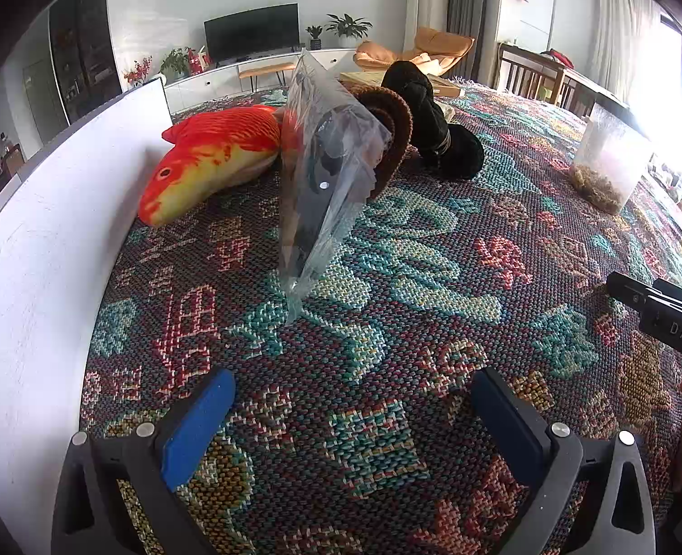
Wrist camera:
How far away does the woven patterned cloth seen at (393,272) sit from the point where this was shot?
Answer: 5.7 inches
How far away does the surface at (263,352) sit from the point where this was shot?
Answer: 4.7 inches
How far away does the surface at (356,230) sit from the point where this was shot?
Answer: 6.5 inches
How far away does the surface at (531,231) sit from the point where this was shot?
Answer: 6.6 inches
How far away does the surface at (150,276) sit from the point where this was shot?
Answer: 5.8 inches
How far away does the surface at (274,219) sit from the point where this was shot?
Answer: 6.9 inches
